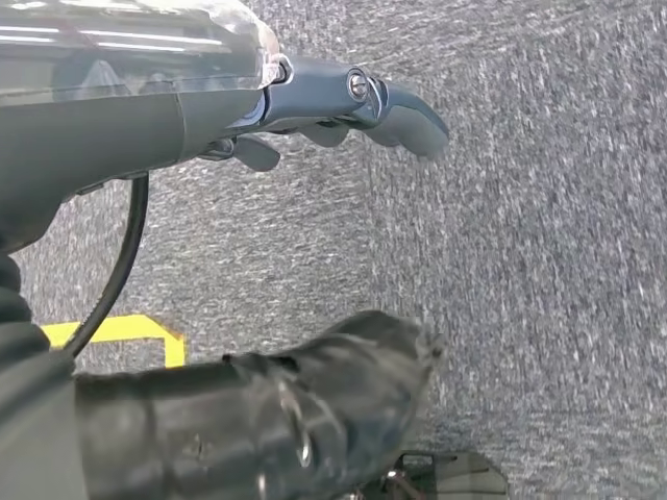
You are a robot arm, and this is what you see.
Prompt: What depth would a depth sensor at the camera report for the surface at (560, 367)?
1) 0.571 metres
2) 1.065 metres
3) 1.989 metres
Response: 1

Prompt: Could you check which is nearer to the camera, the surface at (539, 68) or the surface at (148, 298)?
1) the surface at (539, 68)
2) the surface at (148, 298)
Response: 1

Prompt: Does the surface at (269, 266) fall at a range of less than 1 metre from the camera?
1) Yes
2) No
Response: 1

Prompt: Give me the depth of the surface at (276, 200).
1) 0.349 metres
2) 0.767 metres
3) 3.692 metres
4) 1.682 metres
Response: 2

